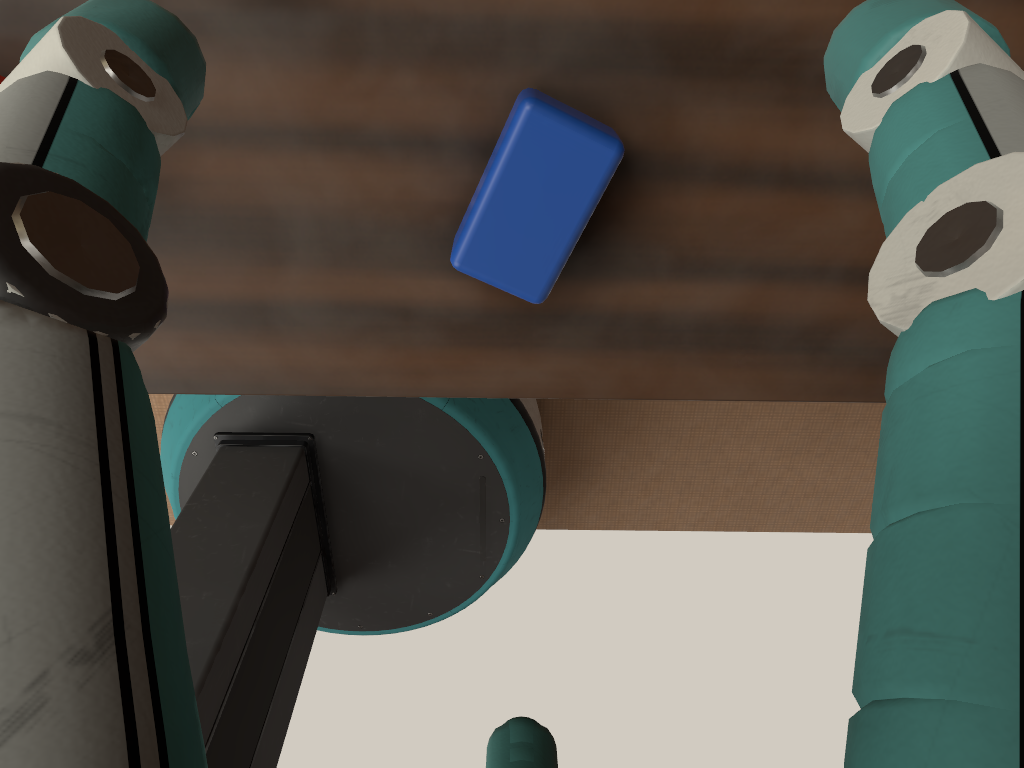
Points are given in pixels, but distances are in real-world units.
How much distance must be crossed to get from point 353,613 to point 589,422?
1.723ft

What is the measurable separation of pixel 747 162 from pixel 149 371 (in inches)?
11.23

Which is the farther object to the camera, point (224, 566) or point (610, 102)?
point (224, 566)

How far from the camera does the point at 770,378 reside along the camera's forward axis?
0.343m

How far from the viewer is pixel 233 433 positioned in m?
1.009

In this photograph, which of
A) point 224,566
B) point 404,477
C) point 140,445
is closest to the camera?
point 140,445

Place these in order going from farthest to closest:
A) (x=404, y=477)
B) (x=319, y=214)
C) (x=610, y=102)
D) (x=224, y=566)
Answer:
(x=404, y=477)
(x=224, y=566)
(x=319, y=214)
(x=610, y=102)

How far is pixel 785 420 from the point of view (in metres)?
1.311

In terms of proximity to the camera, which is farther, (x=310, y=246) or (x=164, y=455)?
(x=164, y=455)

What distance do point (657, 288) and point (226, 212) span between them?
0.617 feet

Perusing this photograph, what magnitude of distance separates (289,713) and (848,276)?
91.1 centimetres

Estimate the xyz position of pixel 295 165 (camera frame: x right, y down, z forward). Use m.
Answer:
(-0.088, -0.089, 0.292)

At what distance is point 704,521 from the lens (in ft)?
4.701

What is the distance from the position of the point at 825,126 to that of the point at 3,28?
0.315 m

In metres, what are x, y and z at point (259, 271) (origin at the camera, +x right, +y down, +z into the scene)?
(-0.111, -0.049, 0.316)

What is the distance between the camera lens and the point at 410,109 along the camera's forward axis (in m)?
0.281

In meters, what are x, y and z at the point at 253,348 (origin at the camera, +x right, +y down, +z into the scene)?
(-0.121, -0.017, 0.335)

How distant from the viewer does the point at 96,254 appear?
6.1 cm

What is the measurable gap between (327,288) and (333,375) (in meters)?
0.045

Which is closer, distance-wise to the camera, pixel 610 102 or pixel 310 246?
pixel 610 102

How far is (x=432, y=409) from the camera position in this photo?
99.3 centimetres

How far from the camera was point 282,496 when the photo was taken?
0.912 meters

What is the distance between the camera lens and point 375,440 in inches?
40.12
